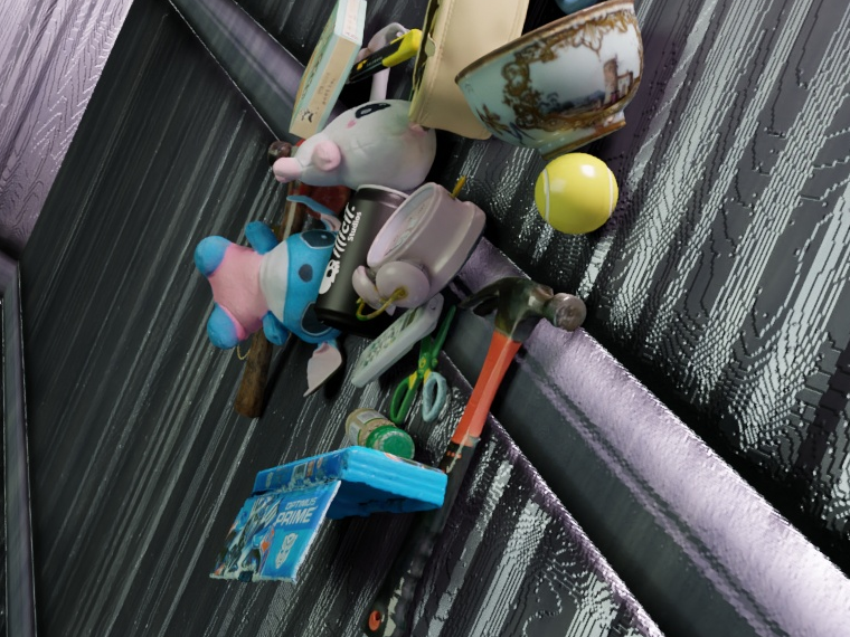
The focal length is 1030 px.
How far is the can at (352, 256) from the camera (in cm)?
105.9
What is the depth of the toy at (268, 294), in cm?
114.5
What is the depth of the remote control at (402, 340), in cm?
99.2
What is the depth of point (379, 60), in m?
1.21
